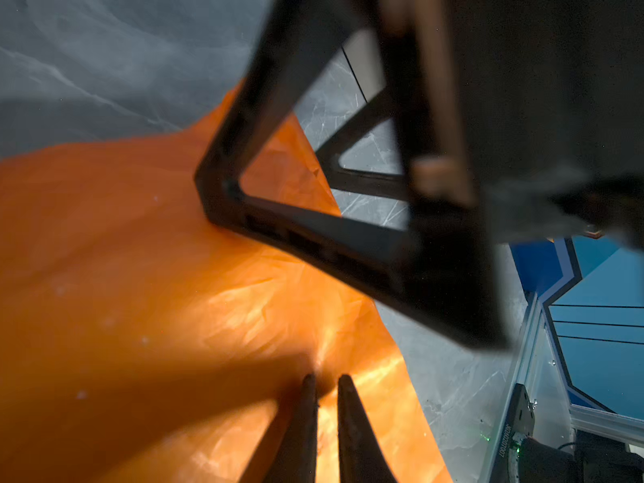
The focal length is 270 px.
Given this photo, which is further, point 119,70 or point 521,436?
point 521,436

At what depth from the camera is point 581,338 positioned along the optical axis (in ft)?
1.724

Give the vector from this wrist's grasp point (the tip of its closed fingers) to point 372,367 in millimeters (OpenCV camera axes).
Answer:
(19, 2, 22)

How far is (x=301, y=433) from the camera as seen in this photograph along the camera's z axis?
6.9cm

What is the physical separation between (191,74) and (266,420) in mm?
172

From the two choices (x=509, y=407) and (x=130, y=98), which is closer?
(x=130, y=98)

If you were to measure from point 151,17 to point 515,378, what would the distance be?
22.22 inches

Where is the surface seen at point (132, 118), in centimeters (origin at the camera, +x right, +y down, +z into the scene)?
(-9.4, -5.7, 13.7)

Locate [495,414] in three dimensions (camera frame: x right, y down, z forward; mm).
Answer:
(230, 215, 356)

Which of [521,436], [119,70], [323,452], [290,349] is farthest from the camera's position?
[521,436]

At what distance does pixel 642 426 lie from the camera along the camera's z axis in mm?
501

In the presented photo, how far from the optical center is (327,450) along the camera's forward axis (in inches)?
2.54

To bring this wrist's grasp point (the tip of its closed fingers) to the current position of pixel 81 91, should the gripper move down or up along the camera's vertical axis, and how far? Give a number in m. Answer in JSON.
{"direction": "up", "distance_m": 0.113}

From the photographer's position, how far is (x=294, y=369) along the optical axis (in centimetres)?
10.6

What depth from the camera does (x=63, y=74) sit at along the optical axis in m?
0.123

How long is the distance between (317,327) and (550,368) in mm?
658

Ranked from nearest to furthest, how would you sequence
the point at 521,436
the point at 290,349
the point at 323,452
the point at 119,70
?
the point at 323,452, the point at 290,349, the point at 119,70, the point at 521,436

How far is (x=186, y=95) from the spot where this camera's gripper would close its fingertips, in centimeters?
16.1

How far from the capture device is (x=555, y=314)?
539 mm

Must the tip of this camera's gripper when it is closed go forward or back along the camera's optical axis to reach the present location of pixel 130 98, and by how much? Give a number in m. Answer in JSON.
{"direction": "forward", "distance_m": 0.042}

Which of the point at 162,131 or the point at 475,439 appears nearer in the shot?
the point at 162,131

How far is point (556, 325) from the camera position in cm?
54.6

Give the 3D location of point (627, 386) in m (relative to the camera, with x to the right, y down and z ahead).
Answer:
(0.590, 0.261, 0.509)

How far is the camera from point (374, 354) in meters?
0.120

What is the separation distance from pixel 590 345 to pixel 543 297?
117mm

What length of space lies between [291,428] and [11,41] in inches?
6.98

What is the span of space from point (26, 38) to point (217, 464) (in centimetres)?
17.5
